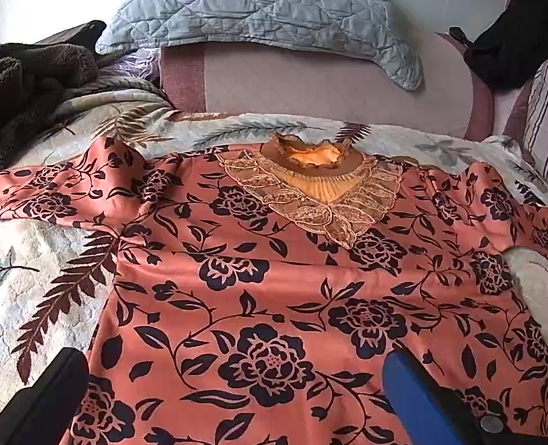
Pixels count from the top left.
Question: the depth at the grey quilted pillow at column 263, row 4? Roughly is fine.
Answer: 21 in from the camera.

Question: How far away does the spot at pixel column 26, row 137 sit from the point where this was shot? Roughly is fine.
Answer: Roughly 19 in.

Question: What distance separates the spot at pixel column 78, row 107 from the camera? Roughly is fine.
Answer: The spot at pixel column 78, row 107 sits about 22 in away.

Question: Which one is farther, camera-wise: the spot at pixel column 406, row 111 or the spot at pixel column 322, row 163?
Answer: The spot at pixel column 406, row 111 is farther.

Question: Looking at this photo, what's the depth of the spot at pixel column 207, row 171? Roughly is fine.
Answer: The spot at pixel column 207, row 171 sits about 19 in away.

